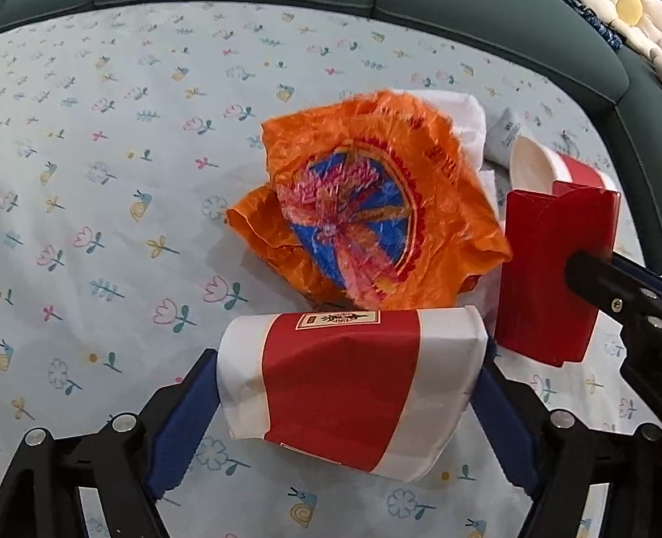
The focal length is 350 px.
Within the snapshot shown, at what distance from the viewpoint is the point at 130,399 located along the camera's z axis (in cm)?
14.9

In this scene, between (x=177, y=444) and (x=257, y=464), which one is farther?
(x=257, y=464)

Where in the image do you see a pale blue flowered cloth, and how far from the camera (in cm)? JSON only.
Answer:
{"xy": [54, 224], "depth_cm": 17.7}

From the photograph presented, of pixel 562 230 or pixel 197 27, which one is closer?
pixel 562 230

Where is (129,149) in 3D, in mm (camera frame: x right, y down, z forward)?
(-142, -82, 207)

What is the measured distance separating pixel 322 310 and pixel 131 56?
0.30 meters

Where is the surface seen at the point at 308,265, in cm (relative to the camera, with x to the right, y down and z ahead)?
(-1.1, -0.2, 17.1)

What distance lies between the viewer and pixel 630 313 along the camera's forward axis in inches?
3.58

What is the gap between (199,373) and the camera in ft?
0.33

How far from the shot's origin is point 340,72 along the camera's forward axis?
0.26 m

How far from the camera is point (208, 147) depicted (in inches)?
8.48

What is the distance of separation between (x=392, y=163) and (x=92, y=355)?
7.21 inches

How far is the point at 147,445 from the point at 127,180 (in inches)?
7.31

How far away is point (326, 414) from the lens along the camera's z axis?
0.369 feet

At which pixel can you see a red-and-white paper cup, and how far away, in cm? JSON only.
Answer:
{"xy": [348, 387], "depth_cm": 10.8}

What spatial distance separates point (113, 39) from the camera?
25.8 centimetres

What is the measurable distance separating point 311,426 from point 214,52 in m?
0.30

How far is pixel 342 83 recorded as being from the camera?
257 millimetres

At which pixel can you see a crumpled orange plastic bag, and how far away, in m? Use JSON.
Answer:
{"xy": [368, 208], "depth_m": 0.157}
